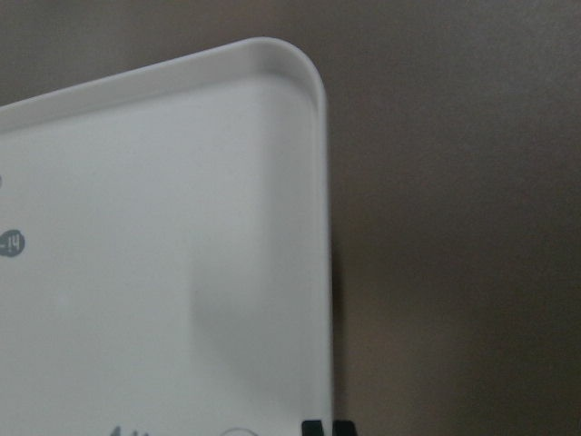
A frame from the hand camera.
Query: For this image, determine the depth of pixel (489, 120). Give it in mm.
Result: Somewhere near 235 mm.
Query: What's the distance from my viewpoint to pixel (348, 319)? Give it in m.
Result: I'd say 0.254 m.
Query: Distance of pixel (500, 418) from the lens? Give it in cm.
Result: Approximately 21.6 cm.
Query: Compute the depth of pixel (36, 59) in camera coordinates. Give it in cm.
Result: I'd say 42.0 cm.
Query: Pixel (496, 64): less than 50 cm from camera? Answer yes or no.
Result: yes
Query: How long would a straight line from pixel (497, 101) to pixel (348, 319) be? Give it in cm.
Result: About 15.2 cm apart.
